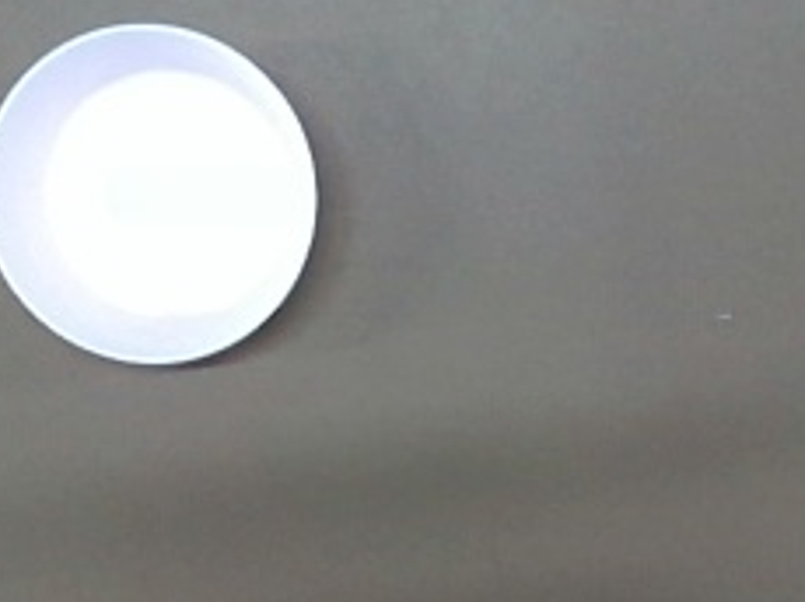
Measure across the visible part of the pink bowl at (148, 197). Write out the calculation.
Actual size ≈ 12.6 cm
Opposite edges: (148, 26), (148, 365)
Size in the image = 365 - 26 = 339 px
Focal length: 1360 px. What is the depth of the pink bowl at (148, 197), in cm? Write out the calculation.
Distance from the camera = focal length · actual size / size in the image = 1360 · 12.6 / 339 = 50.5 cm
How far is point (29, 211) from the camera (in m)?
0.515
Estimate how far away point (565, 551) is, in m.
0.548
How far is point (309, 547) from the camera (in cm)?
54.8
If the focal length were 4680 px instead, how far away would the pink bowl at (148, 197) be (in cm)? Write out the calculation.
Distance from the camera = focal length · actual size / size in the image = 4680 · 12.6 / 339 = 173.9 cm
